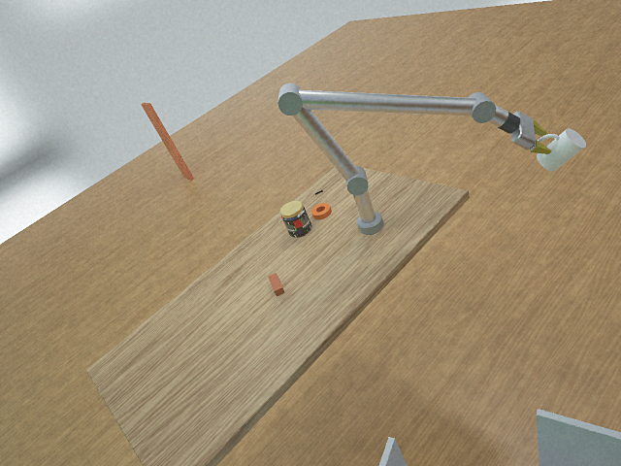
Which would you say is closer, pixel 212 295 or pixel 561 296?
pixel 212 295

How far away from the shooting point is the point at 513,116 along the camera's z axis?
1.156 meters

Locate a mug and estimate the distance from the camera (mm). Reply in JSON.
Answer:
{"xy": [561, 149], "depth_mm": 1172}

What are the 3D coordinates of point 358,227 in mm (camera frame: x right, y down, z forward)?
(146, -16, 1340)

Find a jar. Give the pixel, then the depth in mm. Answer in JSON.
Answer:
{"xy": [296, 218], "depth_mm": 1390}

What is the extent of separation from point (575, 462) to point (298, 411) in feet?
4.162

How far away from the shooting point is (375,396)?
6.317 ft

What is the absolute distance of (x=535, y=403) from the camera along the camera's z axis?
5.528ft

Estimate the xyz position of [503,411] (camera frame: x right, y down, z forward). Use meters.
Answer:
(0.742, 0.686, 1.702)

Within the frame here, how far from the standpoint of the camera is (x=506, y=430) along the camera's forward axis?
64.74 inches

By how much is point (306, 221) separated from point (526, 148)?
662 mm

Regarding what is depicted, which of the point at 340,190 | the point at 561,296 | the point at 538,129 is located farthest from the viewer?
the point at 561,296

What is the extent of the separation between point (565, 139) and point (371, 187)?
59.3 centimetres

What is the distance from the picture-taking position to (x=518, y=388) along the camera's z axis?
5.732 ft

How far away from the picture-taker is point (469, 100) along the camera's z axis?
3.735 ft

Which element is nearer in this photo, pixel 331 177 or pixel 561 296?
pixel 331 177

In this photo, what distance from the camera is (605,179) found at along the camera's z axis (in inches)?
97.26

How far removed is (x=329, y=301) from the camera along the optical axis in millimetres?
1176

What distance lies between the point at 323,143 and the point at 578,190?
1.968 metres
